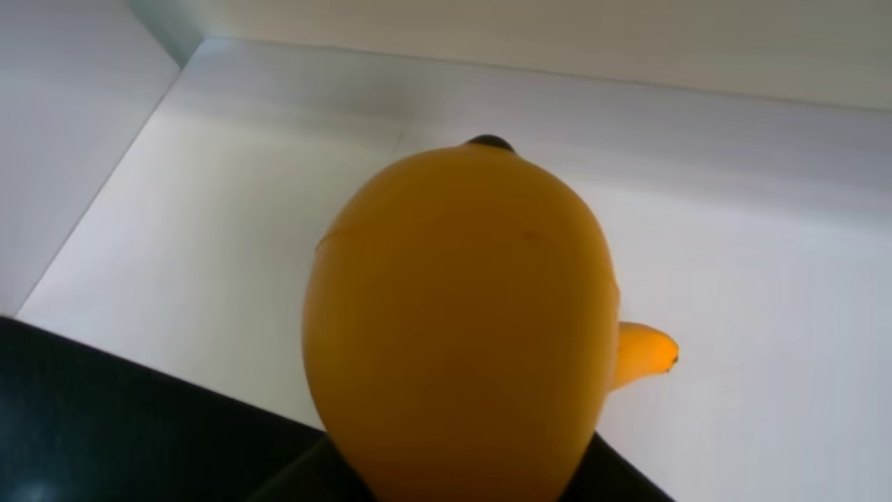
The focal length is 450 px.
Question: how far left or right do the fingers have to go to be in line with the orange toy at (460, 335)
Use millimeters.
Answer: right by 4

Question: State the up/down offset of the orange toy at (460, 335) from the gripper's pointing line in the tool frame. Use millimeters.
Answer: up by 33

